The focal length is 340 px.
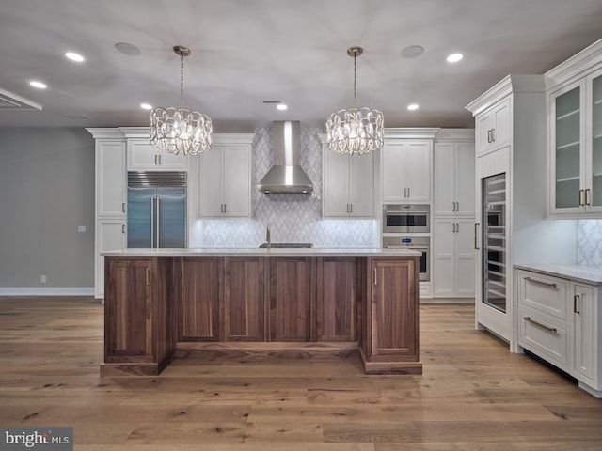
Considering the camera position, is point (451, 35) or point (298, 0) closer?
point (298, 0)

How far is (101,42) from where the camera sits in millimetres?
2922

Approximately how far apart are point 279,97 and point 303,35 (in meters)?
1.43

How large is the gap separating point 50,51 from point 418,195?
464cm

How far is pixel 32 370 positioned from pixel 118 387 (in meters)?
0.90

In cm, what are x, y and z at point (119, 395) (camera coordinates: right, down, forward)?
(-127, 119, 237)

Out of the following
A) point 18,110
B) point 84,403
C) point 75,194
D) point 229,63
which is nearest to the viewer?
point 84,403

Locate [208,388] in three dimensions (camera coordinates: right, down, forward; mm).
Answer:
(-675, 1189, 2465)

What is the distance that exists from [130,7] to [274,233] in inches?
142

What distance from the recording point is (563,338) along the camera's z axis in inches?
101

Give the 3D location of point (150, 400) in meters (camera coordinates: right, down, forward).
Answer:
(-1.02, 1.19, 2.29)

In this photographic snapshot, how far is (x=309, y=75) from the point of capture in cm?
360

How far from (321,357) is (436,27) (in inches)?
114

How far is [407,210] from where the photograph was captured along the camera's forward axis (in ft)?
16.7

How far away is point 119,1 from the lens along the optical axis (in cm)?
238

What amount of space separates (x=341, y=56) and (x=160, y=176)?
10.4 ft

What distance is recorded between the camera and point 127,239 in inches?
197

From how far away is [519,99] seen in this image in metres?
3.13

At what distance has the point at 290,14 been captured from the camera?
8.33 feet

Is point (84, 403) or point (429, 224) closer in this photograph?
point (84, 403)

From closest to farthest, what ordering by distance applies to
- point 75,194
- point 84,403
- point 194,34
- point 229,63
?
point 84,403, point 194,34, point 229,63, point 75,194

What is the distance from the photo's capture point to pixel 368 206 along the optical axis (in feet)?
17.0

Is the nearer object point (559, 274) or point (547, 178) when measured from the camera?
point (559, 274)
